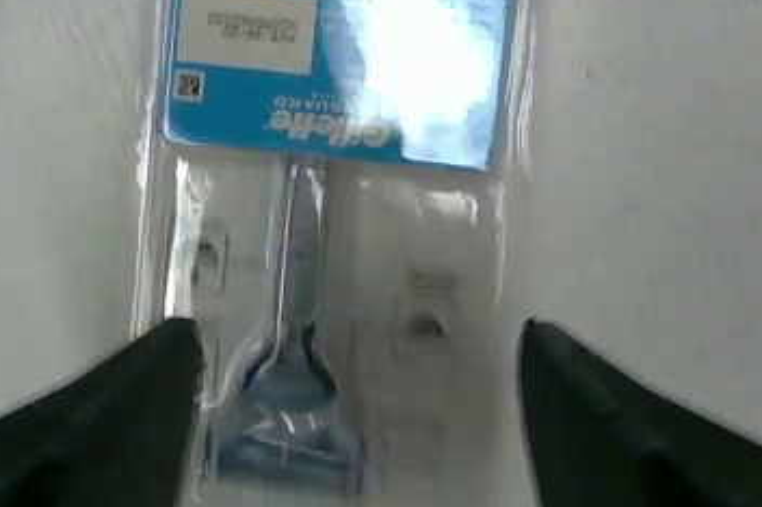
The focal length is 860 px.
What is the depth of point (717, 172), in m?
0.235
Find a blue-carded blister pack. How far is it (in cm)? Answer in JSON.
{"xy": [343, 48], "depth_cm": 21.0}
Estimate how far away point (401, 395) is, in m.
0.252
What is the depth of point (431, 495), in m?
0.259
